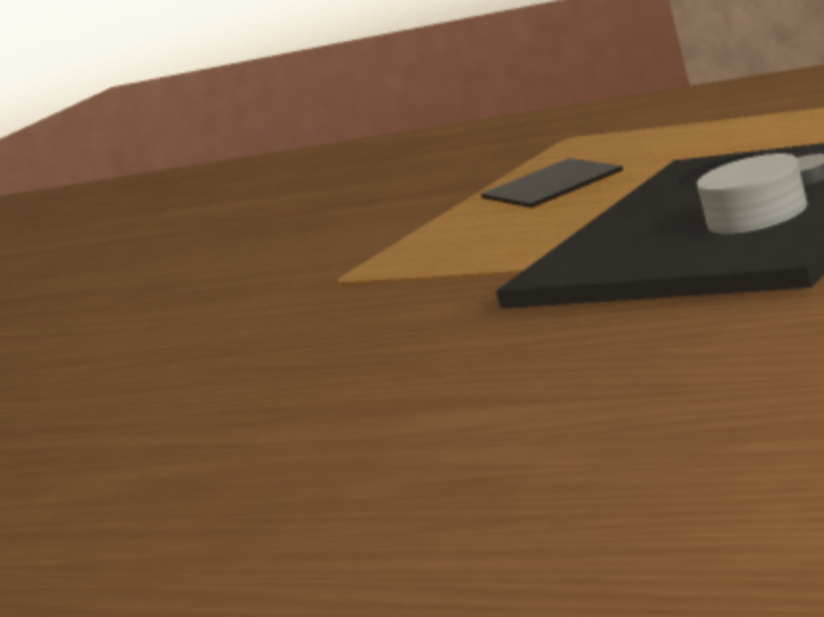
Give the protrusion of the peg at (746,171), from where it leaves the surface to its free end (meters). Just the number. 0.02
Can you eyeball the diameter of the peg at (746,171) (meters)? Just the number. 0.05
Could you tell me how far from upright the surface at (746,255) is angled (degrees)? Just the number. 90
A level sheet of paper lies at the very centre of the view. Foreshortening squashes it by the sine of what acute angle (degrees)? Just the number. 16
